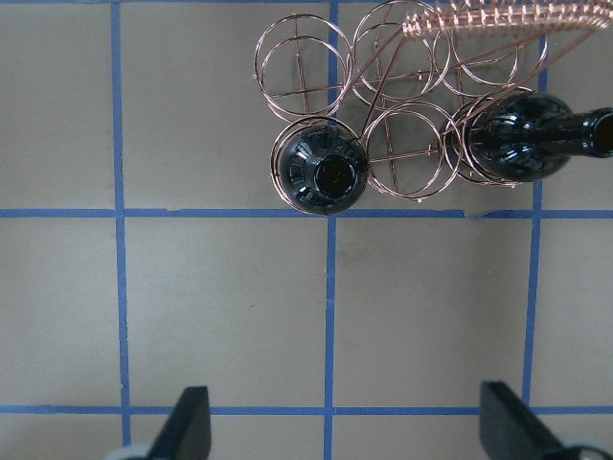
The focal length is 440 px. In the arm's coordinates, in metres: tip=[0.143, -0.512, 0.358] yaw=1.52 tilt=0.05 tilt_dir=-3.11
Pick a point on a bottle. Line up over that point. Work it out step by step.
Bottle: pixel (529, 134)
Where the gripper would land: (321, 268)
Gap right in the picture ~ 0.150 m
Gap up in the picture ~ 0.121 m
Picture right, in the arm's axes = (cos(yaw), sin(yaw)) = (cos(1.52), sin(1.52)) = (0.051, 0.999)
Picture up, in the arm's axes = (-sin(yaw), cos(yaw)) = (-0.999, 0.051)
Move = gap right * picture right + gap up * picture up = 0.150 * (0.051, 0.999) + 0.121 * (-0.999, 0.051) = (-0.113, 0.156) m
New position = tip + move = (0.143, -0.512) + (-0.113, 0.156) = (0.030, -0.356) m
Distance to move = sqrt((-0.113)**2 + 0.156**2) = 0.193 m
Lined up before the move (within 0.02 m)? 0.193 >= 0.02, so no
